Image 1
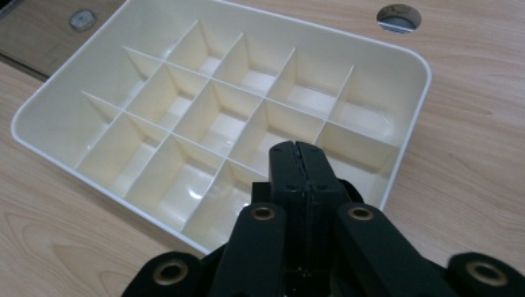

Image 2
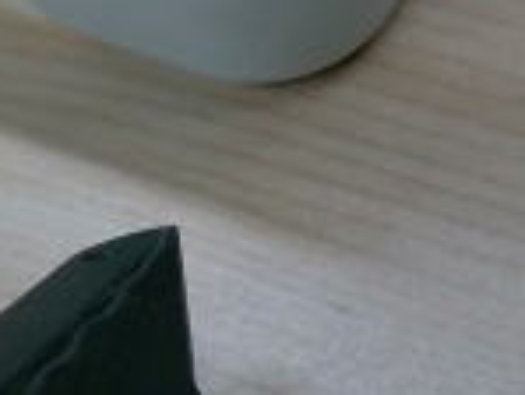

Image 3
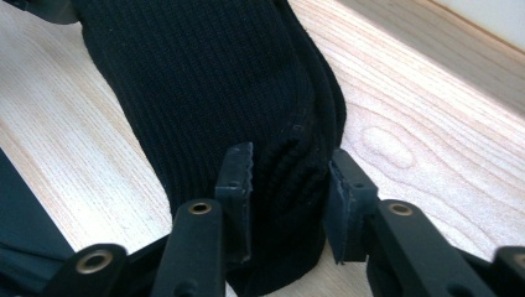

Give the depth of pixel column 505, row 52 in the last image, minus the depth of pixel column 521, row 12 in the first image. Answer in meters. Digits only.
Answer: -0.200
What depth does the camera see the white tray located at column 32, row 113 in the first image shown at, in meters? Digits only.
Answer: 0.252
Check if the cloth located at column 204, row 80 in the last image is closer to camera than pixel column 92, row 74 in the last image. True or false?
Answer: true
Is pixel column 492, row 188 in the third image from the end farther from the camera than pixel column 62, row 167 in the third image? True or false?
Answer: true
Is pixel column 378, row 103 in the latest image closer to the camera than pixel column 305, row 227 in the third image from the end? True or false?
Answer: false
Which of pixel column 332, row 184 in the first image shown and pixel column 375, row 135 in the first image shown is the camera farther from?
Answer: pixel column 375, row 135 in the first image shown
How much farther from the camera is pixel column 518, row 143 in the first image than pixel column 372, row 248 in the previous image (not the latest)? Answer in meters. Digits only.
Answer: 0.131
